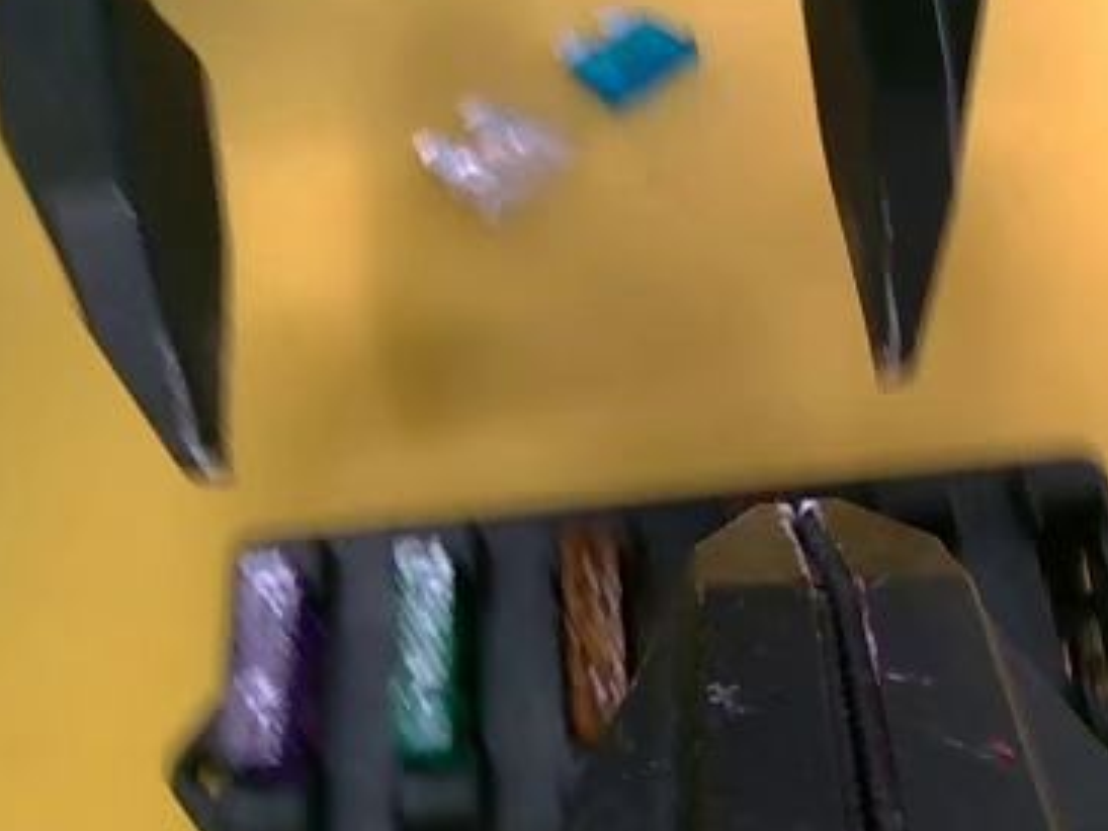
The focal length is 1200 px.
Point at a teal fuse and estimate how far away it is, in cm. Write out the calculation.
Pixel: (435, 638)
Endpoints: (427, 769), (432, 538)
Size in the image = sqrt((432 - 427)^2 + (769 - 538)^2) = 231 px
True size: about 2.4 cm
Depth = focal length * true size / size in the image = 1200 * 2.4 / 231 = 12.5 cm
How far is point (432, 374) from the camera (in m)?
0.165
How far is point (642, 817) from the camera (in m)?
0.063
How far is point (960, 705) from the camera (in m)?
0.067
